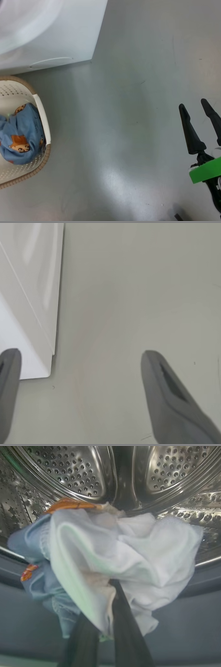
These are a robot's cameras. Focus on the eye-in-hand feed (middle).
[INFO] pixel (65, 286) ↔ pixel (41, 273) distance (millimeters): 126
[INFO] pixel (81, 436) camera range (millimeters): 399
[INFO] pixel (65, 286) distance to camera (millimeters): 545
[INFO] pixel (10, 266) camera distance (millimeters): 313
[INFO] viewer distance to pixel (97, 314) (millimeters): 502
